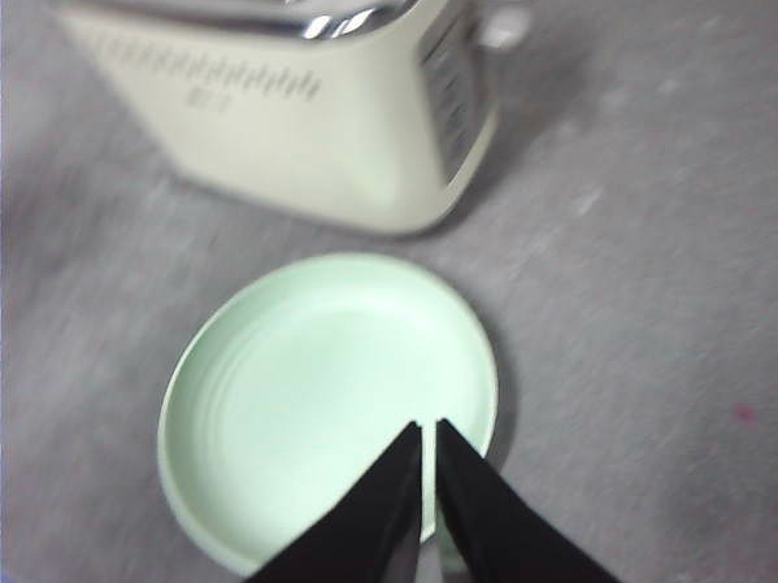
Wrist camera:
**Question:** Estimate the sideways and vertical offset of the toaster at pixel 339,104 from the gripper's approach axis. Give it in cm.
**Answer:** 4.6 cm left and 5.5 cm up

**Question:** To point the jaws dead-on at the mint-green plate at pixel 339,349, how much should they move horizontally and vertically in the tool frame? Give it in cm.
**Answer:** 5.6 cm left and 9.7 cm down

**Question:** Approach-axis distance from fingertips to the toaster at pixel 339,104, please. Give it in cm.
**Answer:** 21.9 cm

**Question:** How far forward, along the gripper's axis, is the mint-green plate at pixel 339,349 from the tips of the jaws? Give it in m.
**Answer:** 0.236 m

